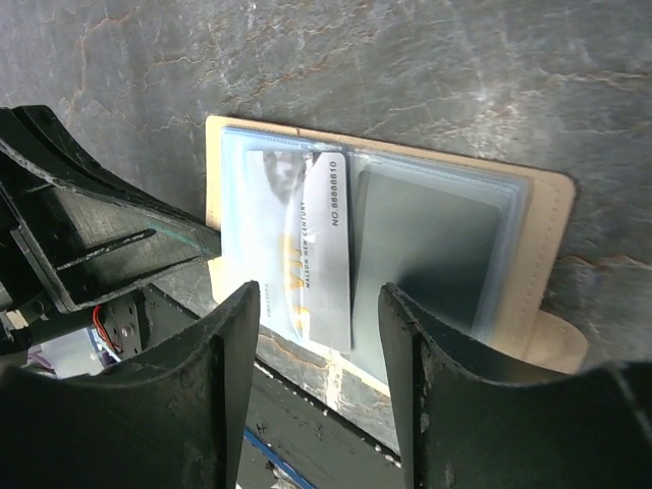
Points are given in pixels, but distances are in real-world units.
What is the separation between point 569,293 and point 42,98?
44.7cm

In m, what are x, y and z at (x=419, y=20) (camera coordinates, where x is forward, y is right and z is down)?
(0.126, 0.030, -0.072)

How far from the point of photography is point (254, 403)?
25.1 cm

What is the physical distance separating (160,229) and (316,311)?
3.60 inches

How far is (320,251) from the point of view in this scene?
6.62 inches

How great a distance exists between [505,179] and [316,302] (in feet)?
0.308

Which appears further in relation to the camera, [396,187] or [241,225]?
[241,225]

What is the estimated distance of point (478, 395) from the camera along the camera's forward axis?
0.054m

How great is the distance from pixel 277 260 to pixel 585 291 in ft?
0.396

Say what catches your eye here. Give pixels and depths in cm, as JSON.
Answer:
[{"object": "pale grey-blue credit card", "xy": [305, 245], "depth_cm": 17.3}, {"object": "dark grey card", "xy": [422, 255], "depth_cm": 14.4}]

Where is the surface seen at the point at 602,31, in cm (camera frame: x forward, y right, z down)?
(9.8, 6.9, -5.3)

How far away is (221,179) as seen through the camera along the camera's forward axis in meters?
0.195

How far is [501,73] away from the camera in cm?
11.4

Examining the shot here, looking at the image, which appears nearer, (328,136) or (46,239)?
(328,136)

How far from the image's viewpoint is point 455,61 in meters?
0.122

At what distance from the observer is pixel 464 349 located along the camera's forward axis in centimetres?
8.6

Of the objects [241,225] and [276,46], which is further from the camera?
[241,225]

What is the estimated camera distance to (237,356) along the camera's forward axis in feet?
0.349
